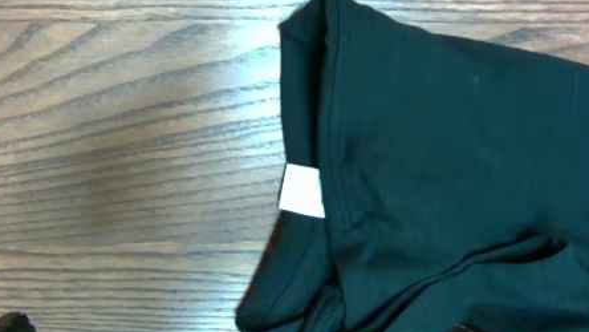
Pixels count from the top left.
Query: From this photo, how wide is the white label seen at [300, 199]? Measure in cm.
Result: ~2.2 centimetres
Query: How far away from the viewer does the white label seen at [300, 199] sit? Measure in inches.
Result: ~9.6 inches
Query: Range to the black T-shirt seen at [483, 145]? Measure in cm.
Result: ~24.3 centimetres
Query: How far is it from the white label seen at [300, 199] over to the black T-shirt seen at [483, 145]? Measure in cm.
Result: ~10.9 centimetres
